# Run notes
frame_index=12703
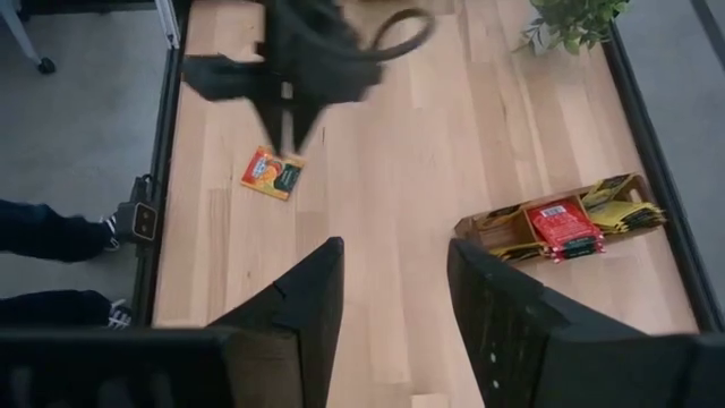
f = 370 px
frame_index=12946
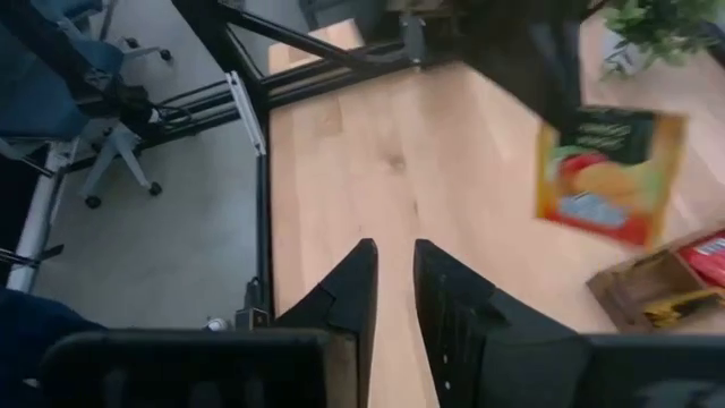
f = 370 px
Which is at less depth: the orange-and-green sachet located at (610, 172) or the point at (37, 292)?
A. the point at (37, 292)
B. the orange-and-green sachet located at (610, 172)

B

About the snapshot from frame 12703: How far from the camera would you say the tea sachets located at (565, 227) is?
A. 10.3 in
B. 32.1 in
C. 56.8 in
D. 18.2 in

D

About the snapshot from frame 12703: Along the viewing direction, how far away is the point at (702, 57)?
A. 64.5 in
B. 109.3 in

A

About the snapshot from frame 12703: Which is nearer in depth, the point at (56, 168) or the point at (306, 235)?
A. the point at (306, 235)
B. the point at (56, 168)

A

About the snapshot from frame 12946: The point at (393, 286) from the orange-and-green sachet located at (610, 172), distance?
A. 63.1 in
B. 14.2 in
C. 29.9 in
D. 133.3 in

B

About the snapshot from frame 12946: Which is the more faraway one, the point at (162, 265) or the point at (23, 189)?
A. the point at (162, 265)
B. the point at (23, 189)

B

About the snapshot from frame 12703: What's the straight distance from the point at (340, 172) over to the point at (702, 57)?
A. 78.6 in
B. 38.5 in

A

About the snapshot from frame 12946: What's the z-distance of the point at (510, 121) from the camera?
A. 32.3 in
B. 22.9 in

B

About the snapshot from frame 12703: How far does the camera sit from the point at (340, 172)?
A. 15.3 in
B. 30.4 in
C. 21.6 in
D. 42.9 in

C

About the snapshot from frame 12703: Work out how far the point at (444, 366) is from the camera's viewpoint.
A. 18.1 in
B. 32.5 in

A

